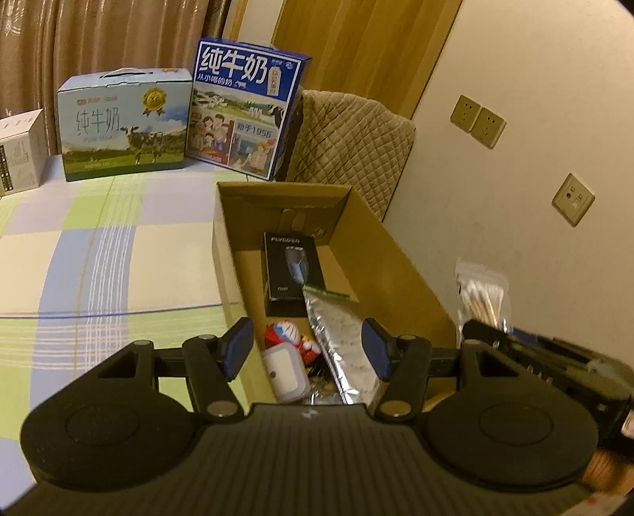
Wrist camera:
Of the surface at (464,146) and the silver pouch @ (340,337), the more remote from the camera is the surface at (464,146).
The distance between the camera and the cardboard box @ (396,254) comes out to 0.377 m.
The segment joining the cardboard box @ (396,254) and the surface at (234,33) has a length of 0.902 m.
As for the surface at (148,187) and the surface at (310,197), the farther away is the surface at (148,187).
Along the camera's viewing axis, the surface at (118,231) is 0.421 m out.
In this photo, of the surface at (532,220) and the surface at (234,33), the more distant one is the surface at (234,33).
